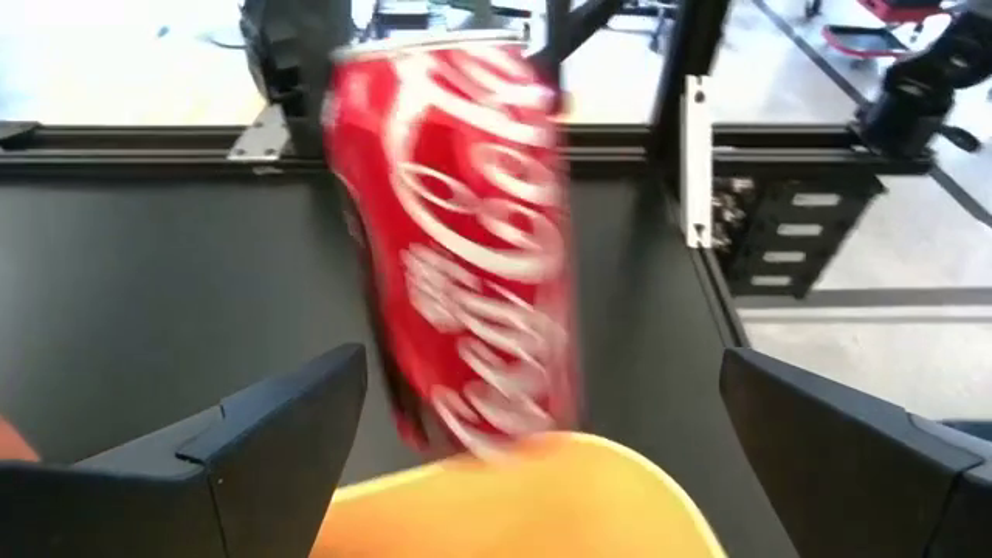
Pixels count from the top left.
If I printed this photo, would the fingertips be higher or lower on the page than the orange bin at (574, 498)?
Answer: Higher.
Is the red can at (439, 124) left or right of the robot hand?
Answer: Left.
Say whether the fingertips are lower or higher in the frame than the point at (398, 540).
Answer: Higher.
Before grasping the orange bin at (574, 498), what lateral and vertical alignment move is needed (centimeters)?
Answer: 2.1cm to the right, then 10.5cm down.
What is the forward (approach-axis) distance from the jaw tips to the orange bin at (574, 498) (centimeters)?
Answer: 7.5cm.
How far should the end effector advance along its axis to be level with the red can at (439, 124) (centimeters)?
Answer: 4.0cm.
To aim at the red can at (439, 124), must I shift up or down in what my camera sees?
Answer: Up.
